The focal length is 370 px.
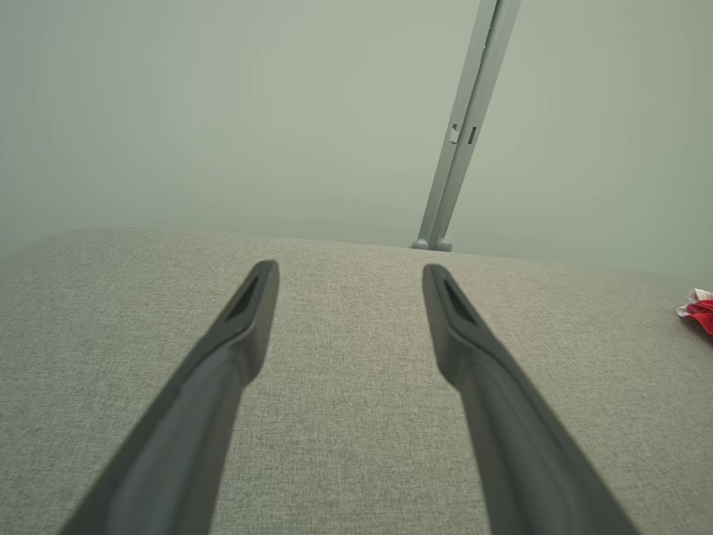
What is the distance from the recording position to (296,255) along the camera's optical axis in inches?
15.92

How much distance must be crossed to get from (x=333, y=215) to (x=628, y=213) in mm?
638

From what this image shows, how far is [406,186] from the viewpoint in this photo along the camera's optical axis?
738 millimetres

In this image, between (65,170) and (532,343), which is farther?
(65,170)

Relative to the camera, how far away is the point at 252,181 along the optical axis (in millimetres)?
648

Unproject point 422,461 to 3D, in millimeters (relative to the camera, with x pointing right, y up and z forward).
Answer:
(41, -119, 227)

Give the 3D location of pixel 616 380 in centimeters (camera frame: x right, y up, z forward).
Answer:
(22.0, -9.6, 31.2)

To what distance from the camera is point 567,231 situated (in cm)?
79.9

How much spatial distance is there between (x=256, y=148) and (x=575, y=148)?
60.9cm

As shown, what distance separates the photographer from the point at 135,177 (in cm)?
58.5

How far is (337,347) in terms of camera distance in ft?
0.95

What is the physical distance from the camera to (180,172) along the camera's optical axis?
1.974 ft

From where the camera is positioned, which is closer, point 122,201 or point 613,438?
point 613,438

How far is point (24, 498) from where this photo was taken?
168 millimetres

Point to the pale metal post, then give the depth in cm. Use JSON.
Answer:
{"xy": [463, 134], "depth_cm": 67.9}

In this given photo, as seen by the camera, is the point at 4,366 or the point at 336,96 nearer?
the point at 4,366

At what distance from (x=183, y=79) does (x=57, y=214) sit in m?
0.33

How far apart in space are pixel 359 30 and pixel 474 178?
35.5 cm
